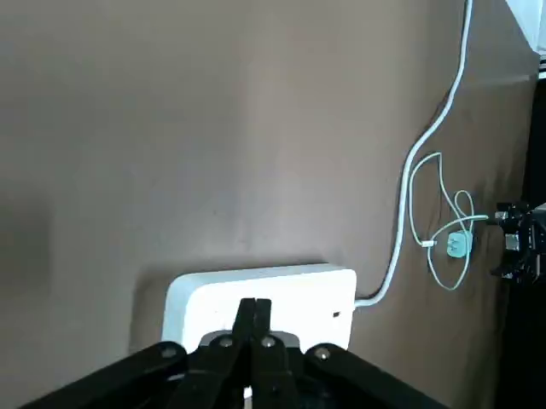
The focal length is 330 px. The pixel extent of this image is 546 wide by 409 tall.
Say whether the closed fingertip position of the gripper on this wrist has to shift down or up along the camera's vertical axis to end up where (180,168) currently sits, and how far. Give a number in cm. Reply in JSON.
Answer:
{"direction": "up", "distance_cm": 7.7}

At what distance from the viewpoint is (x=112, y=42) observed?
0.592ft

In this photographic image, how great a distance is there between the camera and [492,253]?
0.806 metres

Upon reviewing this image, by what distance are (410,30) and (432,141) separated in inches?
6.29

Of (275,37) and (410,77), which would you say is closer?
(275,37)

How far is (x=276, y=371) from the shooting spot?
8.9 cm

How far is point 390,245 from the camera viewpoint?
1.407 ft

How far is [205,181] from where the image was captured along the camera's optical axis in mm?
229

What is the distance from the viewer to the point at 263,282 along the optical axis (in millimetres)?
237

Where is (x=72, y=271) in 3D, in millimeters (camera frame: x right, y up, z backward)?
(-109, -34, -177)

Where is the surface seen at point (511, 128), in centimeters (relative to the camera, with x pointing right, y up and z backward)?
(60.2, 20.6, -83.3)

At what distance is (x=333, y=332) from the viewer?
0.992 ft

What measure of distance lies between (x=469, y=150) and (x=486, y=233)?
0.799ft

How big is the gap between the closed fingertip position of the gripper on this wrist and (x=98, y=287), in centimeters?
9.7

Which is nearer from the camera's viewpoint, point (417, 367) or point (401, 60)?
point (401, 60)

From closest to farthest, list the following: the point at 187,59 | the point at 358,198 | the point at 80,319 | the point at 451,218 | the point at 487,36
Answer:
the point at 80,319, the point at 187,59, the point at 358,198, the point at 451,218, the point at 487,36

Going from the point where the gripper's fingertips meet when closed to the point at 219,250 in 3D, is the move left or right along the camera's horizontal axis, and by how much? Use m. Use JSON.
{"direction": "left", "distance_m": 0.032}

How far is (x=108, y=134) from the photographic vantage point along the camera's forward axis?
18.4cm

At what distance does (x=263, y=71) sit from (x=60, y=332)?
219mm

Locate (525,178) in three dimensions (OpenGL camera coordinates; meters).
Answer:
(0.768, 0.094, -1.005)

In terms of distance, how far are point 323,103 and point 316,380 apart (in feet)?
0.858

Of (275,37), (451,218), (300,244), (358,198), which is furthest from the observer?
(451,218)

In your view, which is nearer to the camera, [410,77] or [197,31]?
[197,31]

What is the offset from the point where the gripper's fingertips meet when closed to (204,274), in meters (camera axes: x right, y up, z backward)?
(-0.040, 0.006, -0.070)

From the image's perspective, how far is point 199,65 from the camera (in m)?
0.218

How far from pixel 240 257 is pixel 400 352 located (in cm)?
35.5

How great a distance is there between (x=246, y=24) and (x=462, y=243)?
0.528 metres
